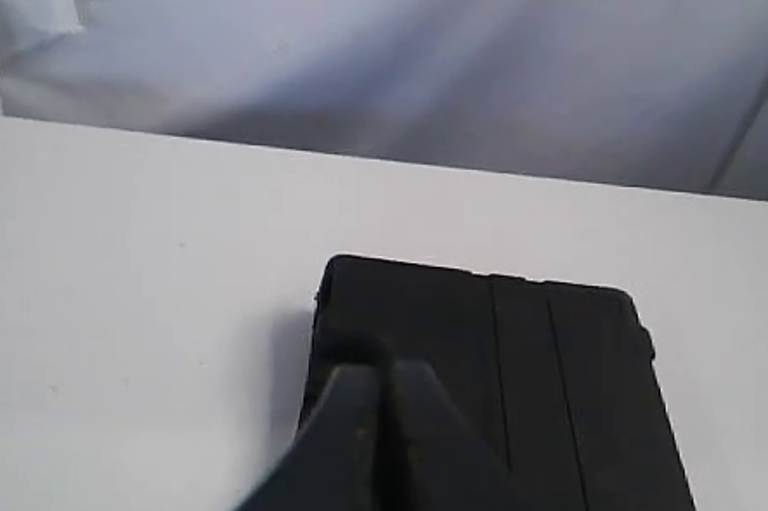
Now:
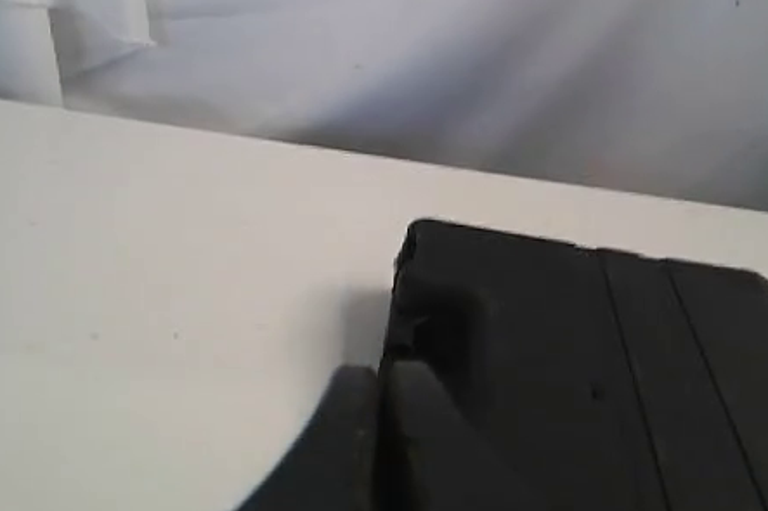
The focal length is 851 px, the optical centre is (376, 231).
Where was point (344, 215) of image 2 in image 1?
[271, 226]
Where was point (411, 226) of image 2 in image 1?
[330, 261]
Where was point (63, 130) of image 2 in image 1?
[2, 144]
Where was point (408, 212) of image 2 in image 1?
[327, 220]
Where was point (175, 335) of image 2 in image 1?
[125, 374]
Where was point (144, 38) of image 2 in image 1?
[72, 25]
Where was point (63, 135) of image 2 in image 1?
[3, 151]
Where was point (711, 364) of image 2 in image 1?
[570, 395]
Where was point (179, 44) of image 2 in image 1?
[106, 27]
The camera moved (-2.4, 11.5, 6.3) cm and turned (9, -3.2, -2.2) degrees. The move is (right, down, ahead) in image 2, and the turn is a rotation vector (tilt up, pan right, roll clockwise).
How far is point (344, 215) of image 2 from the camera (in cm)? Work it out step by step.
In image 1: (271, 226)
Lens distortion: small
Corrected for the turn = (271, 226) rotated by (-9, 3.2, 2.2) degrees = (316, 357)
Shift in y = 357 - 215 = 142 px
Pixels from centre = 357 - 231 = 126 px
Depth = (focal length * move down - pixels from centre * move ahead) / shift = (851 * 11.5 - 126 * 6.3) / 142 = (9786.5 - 793.8) / 142 = 8992.7 / 142 = 63.3 cm
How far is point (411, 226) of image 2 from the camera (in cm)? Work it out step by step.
In image 1: (330, 261)
Lens distortion: small
Corrected for the turn = (330, 261) rotated by (-9, 3.2, 2.2) degrees = (374, 396)
Shift in y = 396 - 226 = 170 px
Pixels from centre = 396 - 231 = 165 px
Depth = (focal length * move down - pixels from centre * move ahead) / shift = (851 * 11.5 - 165 * 6.3) / 170 = (9786.5 - 1039.5) / 170 = 8747 / 170 = 51.5 cm
